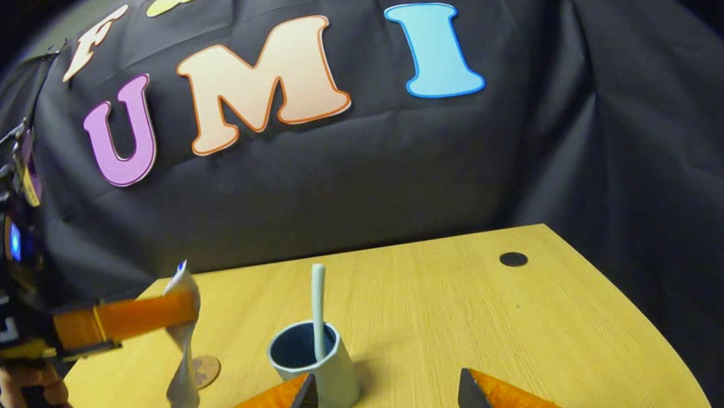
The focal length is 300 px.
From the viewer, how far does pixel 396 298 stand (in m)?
0.435

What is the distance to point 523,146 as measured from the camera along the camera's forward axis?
578 millimetres

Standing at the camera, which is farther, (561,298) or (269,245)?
(269,245)

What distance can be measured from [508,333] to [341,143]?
1.630 ft

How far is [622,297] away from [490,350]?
0.782 ft

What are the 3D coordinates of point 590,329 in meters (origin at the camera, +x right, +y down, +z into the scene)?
(0.289, 0.164, 0.249)

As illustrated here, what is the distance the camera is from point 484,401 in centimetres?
8.8

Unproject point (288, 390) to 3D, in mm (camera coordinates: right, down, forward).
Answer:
(-38, 99, 110)

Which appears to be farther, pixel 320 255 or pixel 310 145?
pixel 320 255

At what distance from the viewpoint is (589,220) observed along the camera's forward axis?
1.921ft

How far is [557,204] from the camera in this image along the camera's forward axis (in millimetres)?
598

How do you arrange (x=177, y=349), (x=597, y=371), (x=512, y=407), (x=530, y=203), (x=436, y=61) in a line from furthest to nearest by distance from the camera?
(x=530, y=203) → (x=436, y=61) → (x=177, y=349) → (x=597, y=371) → (x=512, y=407)

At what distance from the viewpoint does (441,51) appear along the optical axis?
52.9 cm

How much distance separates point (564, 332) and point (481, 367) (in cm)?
12.5

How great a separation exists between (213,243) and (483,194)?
668mm

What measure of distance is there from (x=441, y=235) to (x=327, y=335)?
1.467ft

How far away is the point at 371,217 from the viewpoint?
0.646 m

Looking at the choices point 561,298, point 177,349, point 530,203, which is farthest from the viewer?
point 530,203

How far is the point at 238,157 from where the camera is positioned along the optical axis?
2.011 ft

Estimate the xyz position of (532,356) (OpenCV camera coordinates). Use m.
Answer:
(0.195, 0.189, 0.245)

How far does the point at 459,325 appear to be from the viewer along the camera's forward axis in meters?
0.336

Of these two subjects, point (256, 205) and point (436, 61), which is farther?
point (256, 205)

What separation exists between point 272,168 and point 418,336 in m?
0.484
